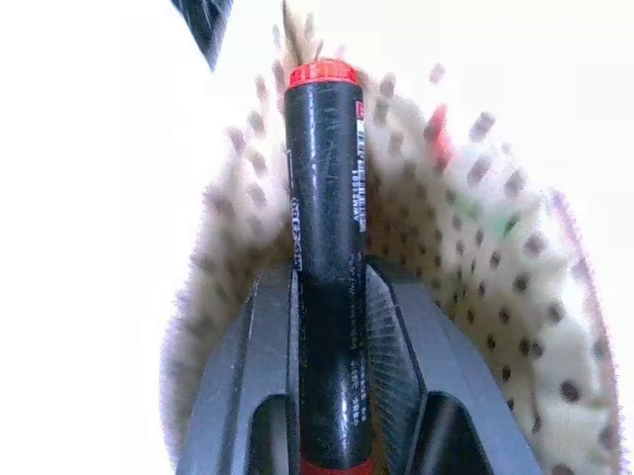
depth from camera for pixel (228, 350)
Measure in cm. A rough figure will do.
6 centimetres
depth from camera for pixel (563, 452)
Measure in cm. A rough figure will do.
7 centimetres
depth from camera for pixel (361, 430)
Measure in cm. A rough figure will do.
9 centimetres
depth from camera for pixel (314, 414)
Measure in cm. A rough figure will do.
9 centimetres
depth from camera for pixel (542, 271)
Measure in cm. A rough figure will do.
7 centimetres
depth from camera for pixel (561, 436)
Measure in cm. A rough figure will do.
7 centimetres
